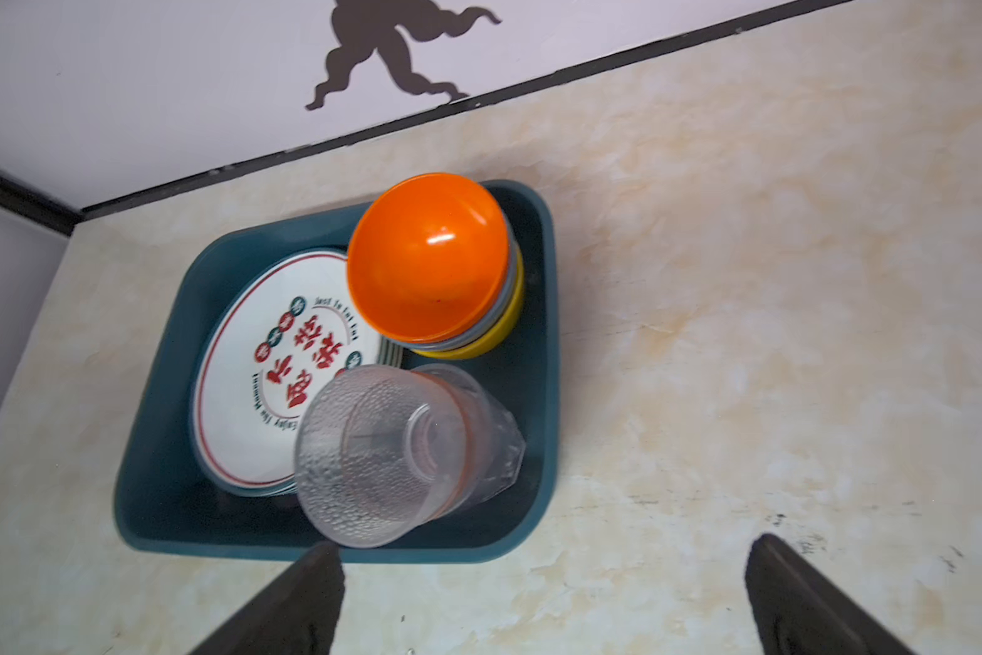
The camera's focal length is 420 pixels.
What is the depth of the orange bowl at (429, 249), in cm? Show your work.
True size ≈ 11.0 cm
Opposite edges: (428, 174), (428, 342)
Size in the image = 342 − 174 = 168 px
Depth = focal length × true size / size in the image = 420 × 11.0 / 168 = 27.5 cm
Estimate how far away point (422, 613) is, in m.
0.303
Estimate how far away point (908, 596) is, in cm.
23.6
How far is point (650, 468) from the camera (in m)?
0.294
